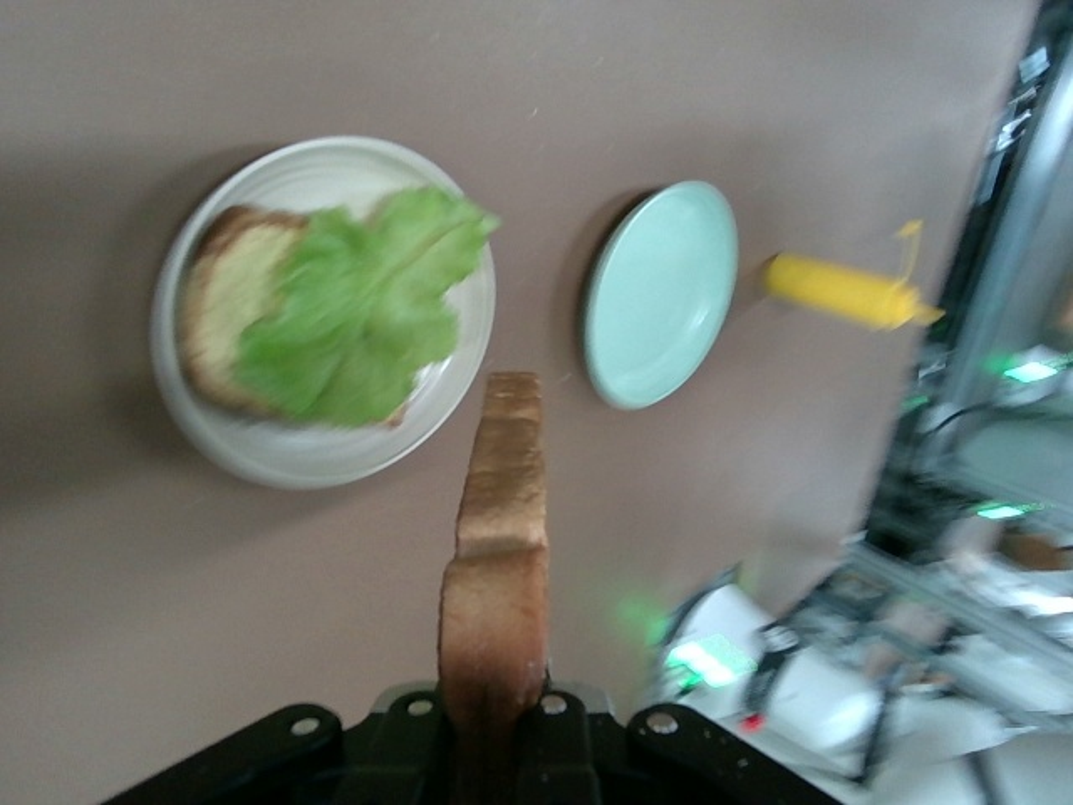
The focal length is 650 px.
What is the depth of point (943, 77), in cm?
90.9
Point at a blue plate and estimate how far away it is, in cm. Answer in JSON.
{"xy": [664, 275], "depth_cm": 59.5}
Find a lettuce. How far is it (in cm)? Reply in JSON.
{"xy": [362, 317], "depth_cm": 35.7}
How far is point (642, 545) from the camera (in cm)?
77.6
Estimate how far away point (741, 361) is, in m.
0.785
